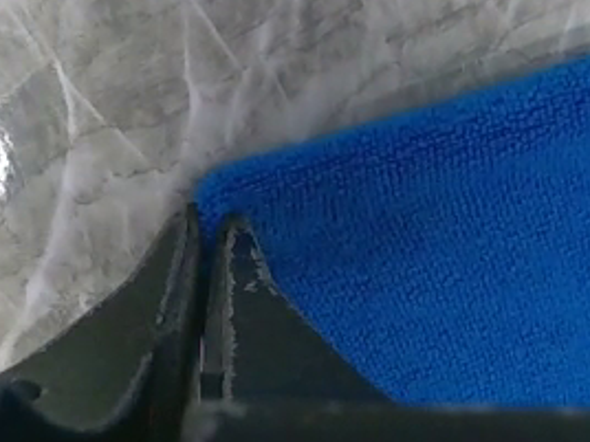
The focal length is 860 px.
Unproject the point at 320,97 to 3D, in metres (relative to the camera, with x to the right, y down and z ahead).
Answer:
(0.004, -0.021, 0.145)

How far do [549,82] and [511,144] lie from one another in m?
0.01

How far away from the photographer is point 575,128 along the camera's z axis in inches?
6.10

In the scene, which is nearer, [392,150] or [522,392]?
[392,150]

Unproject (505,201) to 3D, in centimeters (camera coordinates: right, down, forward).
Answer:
(3.8, -0.4, 15.9)

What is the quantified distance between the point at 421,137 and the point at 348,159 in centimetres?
1.3

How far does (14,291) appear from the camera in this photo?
152 mm

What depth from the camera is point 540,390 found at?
182 millimetres

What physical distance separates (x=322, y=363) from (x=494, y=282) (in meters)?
0.09

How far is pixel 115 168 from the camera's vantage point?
0.474ft

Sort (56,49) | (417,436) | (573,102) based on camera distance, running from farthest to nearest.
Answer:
(573,102), (56,49), (417,436)

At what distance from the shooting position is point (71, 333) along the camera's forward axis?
0.303ft

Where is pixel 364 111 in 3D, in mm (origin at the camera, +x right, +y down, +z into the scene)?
(12, -19, 148)

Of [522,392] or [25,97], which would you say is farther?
[522,392]

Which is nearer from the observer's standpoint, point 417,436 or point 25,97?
point 417,436

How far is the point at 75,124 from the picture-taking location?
139 mm

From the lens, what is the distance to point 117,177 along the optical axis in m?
0.14

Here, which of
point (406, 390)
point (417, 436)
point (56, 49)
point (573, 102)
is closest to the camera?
point (417, 436)

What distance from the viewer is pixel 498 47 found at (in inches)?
5.77

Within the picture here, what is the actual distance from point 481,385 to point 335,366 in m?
0.10

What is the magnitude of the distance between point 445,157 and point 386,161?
0.01 m

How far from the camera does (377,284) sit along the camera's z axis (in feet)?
0.54

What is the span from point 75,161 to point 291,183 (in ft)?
0.12
